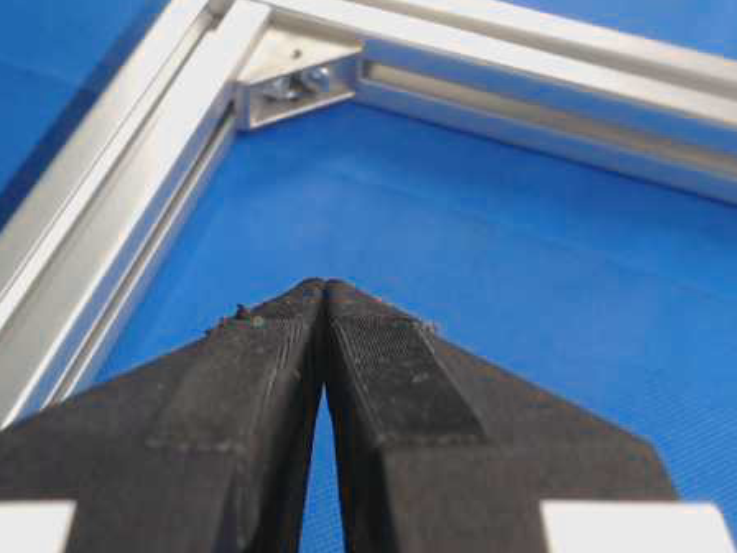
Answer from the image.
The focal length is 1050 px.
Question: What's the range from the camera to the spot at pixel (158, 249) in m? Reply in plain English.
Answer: Approximately 0.266 meters.

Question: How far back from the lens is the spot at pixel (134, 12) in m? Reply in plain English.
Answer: Around 0.339 meters.

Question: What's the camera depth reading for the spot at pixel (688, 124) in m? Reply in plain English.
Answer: 0.295 meters, roughly.

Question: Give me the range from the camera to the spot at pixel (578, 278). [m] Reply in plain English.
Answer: 0.287 meters or so.

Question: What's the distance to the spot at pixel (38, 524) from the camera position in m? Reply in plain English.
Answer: 0.067 meters, roughly.

